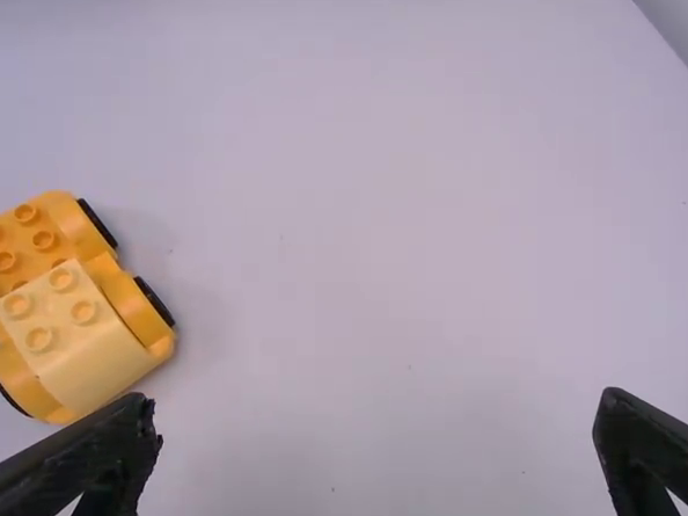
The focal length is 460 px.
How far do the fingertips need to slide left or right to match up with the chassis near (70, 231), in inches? 5.1in to the left
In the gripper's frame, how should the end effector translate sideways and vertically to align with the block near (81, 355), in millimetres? 107mm to the left, then 33mm down
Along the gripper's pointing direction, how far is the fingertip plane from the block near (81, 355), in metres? 0.060m
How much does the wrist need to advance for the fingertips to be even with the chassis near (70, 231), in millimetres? 103mm
